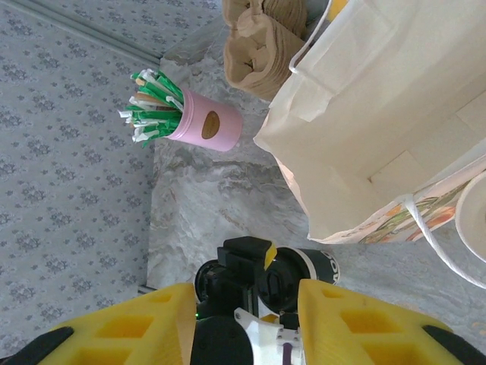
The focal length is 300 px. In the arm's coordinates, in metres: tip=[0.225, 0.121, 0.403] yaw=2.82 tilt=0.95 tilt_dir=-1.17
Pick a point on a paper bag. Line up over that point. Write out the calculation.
Paper bag: pixel (380, 114)
Where the gripper would land: (457, 254)
Offset right in the picture: about -0.031 m
Offset up in the picture: about 0.155 m
Picture right, in the arm's axes = (cos(yaw), sin(yaw)) = (cos(2.82), sin(2.82)) = (-0.949, 0.316)
Picture up, in the arm's axes = (-sin(yaw), cos(yaw)) = (-0.316, -0.949)
Move = offset right * picture right + offset up * picture up = -0.031 * (-0.949, 0.316) + 0.155 * (-0.316, -0.949) = (-0.020, -0.157) m
Target = tip + move = (0.225, 0.121) + (-0.020, -0.157) = (0.205, -0.036) m
Distance to move = sqrt((-0.020)^2 + (-0.157)^2) = 0.158 m
Lined up before the move (within 0.02 m)? 0.158 >= 0.02, so no
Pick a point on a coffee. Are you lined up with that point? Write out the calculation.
Coffee: pixel (319, 266)
Where the gripper would land: (457, 254)
Offset right in the picture: about -0.155 m
Offset up in the picture: about -0.014 m
Picture right, in the arm's axes = (cos(yaw), sin(yaw)) = (cos(2.82), sin(2.82)) = (-0.949, 0.316)
Picture up, in the arm's axes = (-sin(yaw), cos(yaw)) = (-0.316, -0.949)
Move = offset right * picture right + offset up * picture up = -0.155 * (-0.949, 0.316) + (-0.014) * (-0.316, -0.949) = (0.152, -0.036) m
Target = tip + move = (0.225, 0.121) + (0.152, -0.036) = (0.377, 0.085) m
Distance to move = sqrt(0.152^2 + (-0.036)^2) = 0.156 m
Lined up (within 0.02 m)? 0.156 >= 0.02, so no
